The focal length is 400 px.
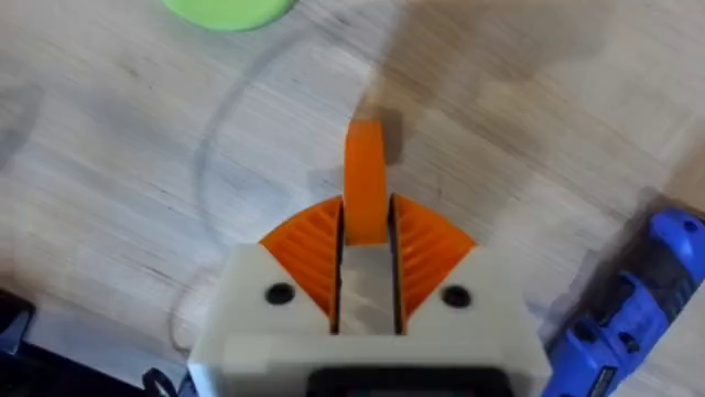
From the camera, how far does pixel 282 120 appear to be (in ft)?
0.821

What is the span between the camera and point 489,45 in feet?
0.773

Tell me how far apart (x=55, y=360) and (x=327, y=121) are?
28.8 cm

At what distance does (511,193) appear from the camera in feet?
0.881

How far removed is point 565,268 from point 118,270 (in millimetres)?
321

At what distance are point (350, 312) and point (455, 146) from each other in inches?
5.68

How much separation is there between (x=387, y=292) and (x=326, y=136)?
4.88 inches

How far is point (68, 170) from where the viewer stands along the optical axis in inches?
10.29

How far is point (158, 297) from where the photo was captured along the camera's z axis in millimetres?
297

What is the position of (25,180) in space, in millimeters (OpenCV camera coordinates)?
(-217, -8, 264)

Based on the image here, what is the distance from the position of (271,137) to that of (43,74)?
0.139 m

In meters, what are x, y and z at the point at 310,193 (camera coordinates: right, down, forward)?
(-0.031, 0.000, 0.267)

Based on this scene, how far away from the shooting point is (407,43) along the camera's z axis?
235 millimetres

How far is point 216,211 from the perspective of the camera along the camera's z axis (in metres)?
0.272

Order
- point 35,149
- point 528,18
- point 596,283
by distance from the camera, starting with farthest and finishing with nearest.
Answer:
1. point 596,283
2. point 35,149
3. point 528,18

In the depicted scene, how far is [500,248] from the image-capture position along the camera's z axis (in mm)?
283

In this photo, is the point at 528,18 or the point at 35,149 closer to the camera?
the point at 528,18

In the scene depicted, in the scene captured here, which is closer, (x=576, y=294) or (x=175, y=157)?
(x=175, y=157)

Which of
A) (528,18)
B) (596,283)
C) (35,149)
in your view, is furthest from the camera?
(596,283)

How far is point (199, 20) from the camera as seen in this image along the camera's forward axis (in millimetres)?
214

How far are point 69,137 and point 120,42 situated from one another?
0.233ft

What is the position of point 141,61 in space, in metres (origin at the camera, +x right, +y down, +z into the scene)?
(-0.127, -0.078, 0.237)

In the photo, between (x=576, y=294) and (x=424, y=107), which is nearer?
(x=424, y=107)
